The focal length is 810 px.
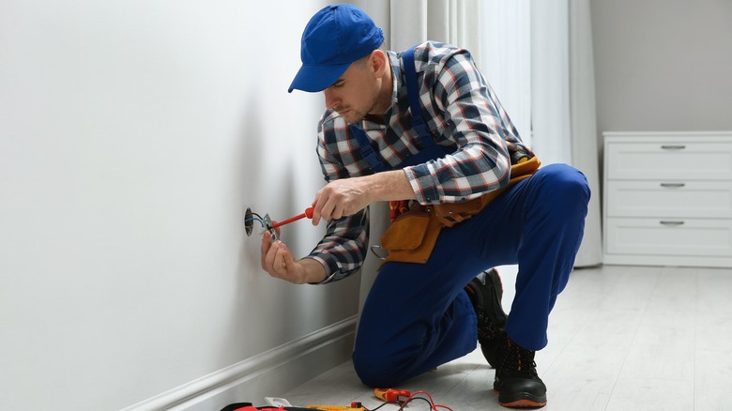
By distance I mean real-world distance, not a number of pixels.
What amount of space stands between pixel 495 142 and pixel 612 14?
3.58 m

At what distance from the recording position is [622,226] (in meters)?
4.32

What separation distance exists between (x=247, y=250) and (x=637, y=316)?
1.60m

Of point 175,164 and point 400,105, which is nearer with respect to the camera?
point 175,164

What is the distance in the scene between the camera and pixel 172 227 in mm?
1358

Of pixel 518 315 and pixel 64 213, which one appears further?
pixel 518 315

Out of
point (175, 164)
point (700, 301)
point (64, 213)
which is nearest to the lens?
point (64, 213)

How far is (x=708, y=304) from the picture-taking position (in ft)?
9.73

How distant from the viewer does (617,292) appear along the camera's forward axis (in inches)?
131

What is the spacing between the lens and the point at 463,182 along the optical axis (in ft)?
5.09

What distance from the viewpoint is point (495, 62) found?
2.75 metres

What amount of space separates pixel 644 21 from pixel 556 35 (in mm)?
895

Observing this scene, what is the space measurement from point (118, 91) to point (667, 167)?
141 inches

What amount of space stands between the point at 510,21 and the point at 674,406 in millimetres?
1864

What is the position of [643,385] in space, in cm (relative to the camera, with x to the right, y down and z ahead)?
(60, 39, 175)

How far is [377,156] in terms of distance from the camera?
70.1 inches

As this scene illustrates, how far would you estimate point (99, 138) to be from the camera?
117 centimetres

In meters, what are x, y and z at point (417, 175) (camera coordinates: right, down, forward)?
(0.10, -0.06, 1.54)

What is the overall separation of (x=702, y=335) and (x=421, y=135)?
3.86 feet

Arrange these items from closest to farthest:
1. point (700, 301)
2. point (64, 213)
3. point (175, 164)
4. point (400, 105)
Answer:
1. point (64, 213)
2. point (175, 164)
3. point (400, 105)
4. point (700, 301)

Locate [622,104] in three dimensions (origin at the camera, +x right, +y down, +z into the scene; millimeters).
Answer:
(1506, -592, 4766)

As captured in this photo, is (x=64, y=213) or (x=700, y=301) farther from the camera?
(x=700, y=301)

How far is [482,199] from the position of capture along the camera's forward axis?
1.74 m
